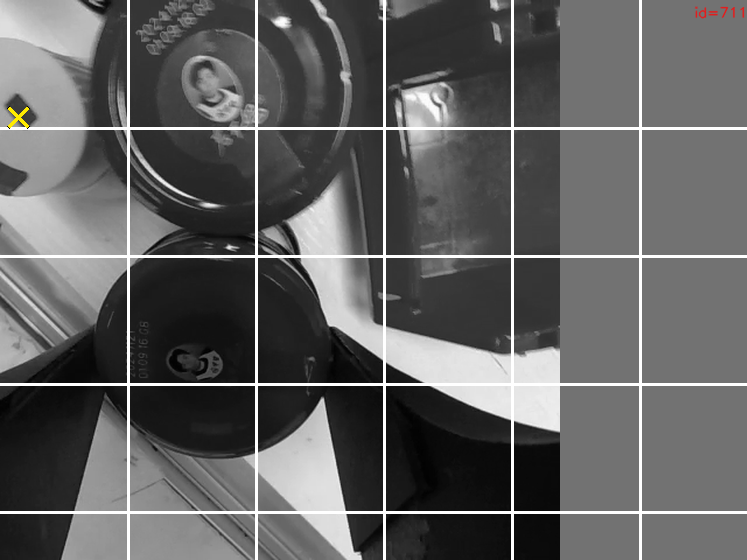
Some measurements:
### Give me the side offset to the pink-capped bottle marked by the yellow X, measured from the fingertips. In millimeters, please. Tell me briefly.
60 mm left, approximately.

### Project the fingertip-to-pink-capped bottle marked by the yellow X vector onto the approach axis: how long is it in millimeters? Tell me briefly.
About 45 mm along the axis.

